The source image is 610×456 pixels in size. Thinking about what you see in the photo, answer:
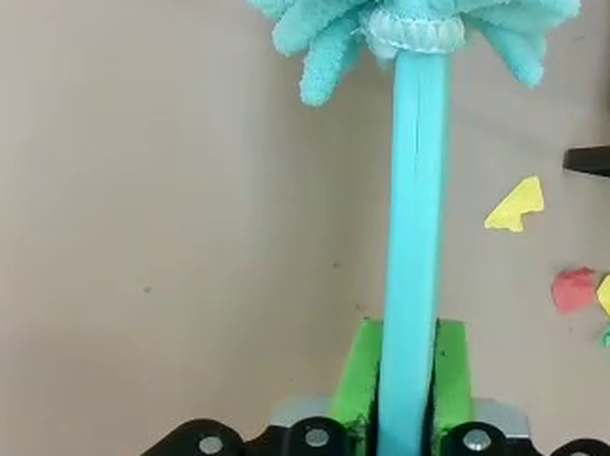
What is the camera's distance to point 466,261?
35.3cm

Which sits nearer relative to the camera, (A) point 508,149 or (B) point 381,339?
(B) point 381,339

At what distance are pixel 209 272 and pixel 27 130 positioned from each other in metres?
0.14

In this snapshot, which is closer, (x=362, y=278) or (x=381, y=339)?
(x=381, y=339)

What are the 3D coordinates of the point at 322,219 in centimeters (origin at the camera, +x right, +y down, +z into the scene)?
(0.9, -0.4, 36.1)

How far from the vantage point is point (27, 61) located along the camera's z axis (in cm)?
37.8

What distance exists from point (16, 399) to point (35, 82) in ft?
0.62

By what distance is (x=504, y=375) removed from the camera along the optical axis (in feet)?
1.16

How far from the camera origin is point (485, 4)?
4.25 inches

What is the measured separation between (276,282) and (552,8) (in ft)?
0.88

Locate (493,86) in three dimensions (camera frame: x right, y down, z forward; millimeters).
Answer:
(98, -73, 346)

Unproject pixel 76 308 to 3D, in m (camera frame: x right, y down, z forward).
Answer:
(-0.130, 0.047, 0.382)

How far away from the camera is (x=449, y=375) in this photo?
0.12m

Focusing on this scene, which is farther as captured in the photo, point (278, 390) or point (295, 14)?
point (278, 390)

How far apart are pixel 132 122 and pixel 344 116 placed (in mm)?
117

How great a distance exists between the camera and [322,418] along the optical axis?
109mm

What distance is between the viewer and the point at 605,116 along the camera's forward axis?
0.34m

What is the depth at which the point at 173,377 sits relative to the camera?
0.38 m

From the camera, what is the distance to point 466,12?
0.11m

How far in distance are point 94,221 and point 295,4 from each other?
28.7cm
